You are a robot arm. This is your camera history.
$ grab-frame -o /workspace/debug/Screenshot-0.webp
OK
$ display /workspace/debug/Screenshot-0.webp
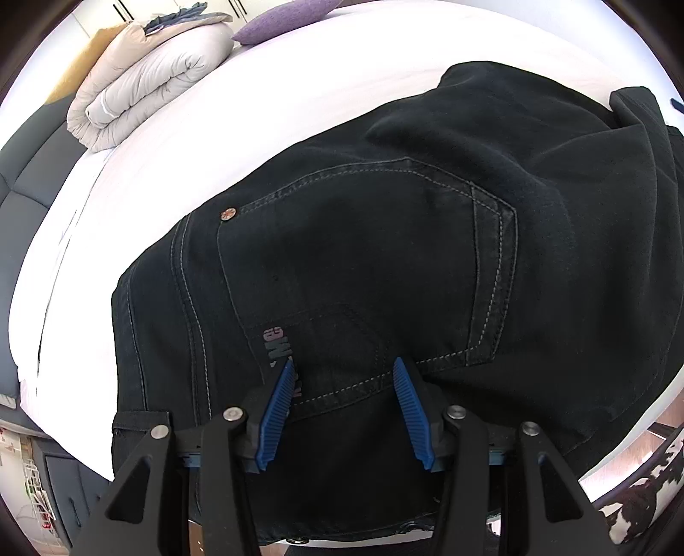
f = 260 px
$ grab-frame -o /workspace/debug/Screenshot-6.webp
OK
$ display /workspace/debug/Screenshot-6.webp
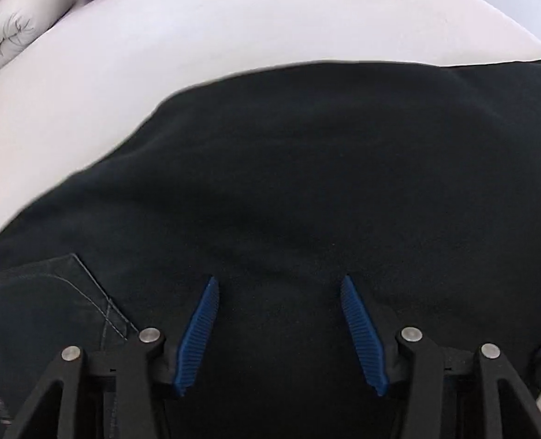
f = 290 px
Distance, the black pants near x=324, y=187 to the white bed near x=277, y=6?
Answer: Around 27.3 centimeters
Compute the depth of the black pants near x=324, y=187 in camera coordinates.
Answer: Around 13.0 centimeters
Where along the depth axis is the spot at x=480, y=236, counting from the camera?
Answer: Around 11.2 centimeters
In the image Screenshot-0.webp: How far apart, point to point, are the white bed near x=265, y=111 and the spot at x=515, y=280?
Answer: Around 33.0 centimeters
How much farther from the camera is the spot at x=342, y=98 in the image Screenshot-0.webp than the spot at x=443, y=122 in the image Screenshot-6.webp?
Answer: 8.5 centimeters
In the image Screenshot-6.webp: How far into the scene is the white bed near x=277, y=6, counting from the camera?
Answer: Around 26.8 centimeters
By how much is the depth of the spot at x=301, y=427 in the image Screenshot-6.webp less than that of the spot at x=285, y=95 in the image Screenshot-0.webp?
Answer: 17.2 centimeters
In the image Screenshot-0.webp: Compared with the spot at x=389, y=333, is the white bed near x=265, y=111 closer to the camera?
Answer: No
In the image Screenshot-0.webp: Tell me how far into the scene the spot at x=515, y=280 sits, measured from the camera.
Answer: Around 10.8 centimeters
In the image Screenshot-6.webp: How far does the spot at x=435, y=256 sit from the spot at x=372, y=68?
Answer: Around 12.8 centimeters
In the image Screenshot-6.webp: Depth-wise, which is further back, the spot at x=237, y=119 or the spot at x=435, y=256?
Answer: The spot at x=237, y=119
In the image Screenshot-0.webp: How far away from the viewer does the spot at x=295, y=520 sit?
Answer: Around 9.8 centimeters
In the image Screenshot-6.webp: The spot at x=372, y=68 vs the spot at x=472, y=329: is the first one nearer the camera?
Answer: No
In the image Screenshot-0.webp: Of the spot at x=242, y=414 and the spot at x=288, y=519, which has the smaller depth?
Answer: The spot at x=242, y=414
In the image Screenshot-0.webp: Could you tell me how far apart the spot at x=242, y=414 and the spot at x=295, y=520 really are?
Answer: Around 8.1 centimeters
